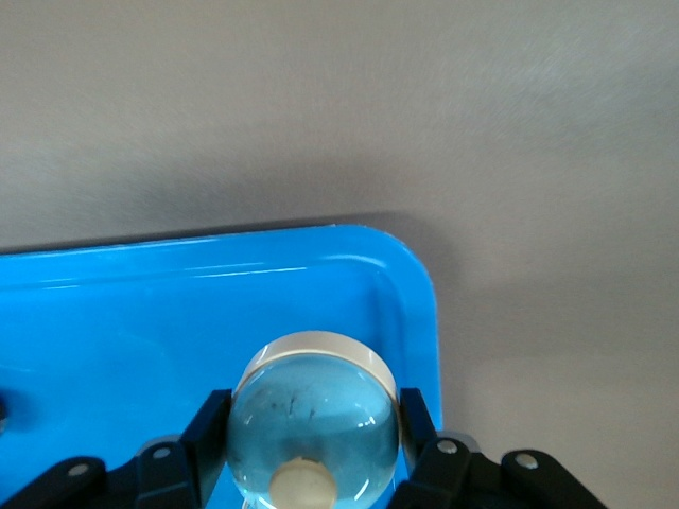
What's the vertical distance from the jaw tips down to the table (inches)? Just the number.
2
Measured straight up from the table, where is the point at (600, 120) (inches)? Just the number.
0
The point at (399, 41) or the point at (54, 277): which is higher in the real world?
point at (54, 277)
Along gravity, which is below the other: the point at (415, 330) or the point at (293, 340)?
point at (415, 330)
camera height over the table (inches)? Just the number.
7
